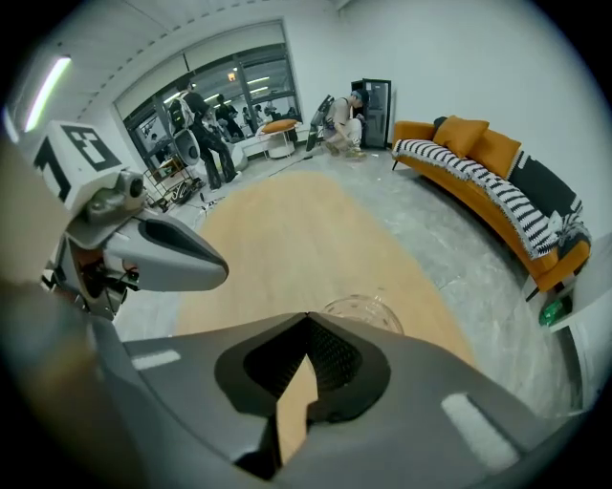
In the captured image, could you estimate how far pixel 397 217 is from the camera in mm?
884

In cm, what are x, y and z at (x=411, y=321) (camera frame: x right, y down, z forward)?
(14.4, 11.3, 16.1)

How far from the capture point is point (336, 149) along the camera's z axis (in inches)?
68.69

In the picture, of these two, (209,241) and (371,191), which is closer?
(209,241)

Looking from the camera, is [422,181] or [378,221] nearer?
[378,221]

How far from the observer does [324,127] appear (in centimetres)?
154.5

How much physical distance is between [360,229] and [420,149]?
1201 millimetres

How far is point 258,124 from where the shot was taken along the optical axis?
7.189ft

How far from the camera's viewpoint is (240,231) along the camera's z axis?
34.8 cm

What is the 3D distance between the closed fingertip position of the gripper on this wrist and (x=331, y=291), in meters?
0.118

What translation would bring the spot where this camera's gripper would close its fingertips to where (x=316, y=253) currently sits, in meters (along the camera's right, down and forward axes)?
(0.023, -0.030, 0.158)

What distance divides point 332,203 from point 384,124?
216.0cm

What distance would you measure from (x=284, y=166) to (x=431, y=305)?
6.633 ft

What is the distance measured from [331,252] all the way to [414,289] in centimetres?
15.3

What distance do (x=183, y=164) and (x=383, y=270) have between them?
328.2cm

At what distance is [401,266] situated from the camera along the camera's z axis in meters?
0.217

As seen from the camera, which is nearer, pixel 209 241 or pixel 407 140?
pixel 209 241

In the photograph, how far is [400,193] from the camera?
1.048 meters

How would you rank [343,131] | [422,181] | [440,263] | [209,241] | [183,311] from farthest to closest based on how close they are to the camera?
[343,131] → [422,181] → [440,263] → [209,241] → [183,311]

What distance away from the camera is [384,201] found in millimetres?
1015

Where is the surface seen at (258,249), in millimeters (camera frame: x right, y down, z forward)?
(-105, 19, 296)

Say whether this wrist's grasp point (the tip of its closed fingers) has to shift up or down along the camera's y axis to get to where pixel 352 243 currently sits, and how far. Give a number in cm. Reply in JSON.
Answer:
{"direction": "up", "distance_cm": 4.9}

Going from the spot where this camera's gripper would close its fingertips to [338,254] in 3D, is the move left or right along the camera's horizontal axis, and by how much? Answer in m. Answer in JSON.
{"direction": "right", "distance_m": 0.060}

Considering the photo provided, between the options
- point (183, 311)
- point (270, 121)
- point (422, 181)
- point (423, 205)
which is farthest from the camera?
point (270, 121)

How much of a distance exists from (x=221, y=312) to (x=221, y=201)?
433mm

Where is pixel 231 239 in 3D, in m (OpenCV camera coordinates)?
(-0.190, -0.004, 0.334)

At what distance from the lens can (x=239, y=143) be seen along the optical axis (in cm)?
220.1
